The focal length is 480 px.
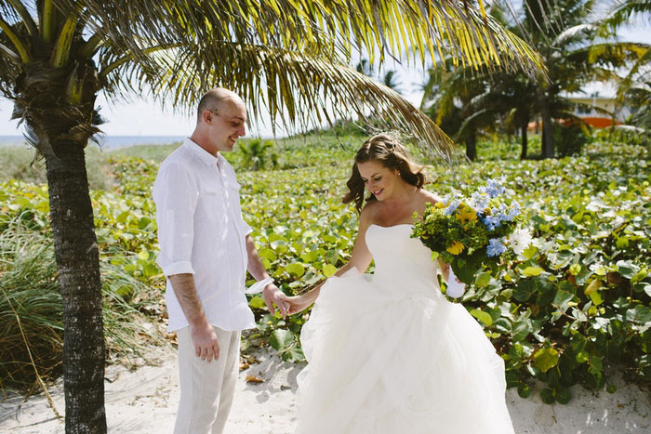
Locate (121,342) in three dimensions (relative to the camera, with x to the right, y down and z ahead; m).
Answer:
(-1.61, 0.99, 3.80)

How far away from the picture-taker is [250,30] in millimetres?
2451

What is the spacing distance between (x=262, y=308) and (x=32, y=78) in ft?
8.59

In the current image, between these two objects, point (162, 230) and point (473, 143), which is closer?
point (162, 230)

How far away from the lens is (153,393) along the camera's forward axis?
11.8 ft

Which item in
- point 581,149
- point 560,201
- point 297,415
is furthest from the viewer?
point 581,149

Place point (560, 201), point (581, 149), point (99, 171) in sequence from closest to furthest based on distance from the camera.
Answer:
point (560, 201), point (99, 171), point (581, 149)

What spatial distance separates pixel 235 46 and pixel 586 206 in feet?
12.3

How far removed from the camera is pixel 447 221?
217 centimetres

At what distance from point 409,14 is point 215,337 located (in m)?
1.68

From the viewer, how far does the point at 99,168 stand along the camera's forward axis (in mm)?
13711

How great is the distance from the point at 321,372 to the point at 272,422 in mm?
1037

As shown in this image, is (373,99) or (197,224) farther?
(373,99)

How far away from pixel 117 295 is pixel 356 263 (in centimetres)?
239

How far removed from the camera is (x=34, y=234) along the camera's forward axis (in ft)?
15.9

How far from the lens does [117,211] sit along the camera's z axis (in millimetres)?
6609

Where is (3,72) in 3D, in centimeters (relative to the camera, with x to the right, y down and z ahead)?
(-173, -77, 259)

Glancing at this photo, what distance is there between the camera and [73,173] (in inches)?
98.8

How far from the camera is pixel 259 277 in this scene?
2738mm

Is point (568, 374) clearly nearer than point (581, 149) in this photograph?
Yes

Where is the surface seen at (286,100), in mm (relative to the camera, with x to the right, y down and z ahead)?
(-230, -694, 2879)

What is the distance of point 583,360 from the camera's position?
122 inches

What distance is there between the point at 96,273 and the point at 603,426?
3200mm
